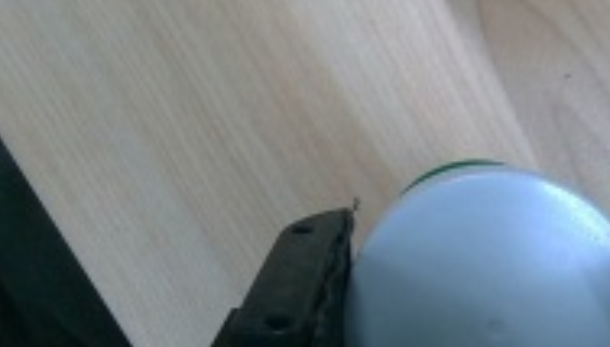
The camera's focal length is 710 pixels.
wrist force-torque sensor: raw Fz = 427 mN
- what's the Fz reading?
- 427 mN
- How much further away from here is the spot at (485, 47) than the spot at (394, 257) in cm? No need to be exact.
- 10 cm.
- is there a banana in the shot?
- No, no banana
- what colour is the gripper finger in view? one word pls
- Black
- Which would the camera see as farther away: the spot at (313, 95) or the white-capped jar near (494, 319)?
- the spot at (313, 95)
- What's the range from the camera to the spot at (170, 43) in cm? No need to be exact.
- Maybe 20 cm.
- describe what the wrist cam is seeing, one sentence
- A black gripper finger sits beside a round, pale grey-blue object with a bit of green at its edge, on a light wood-grain surface.
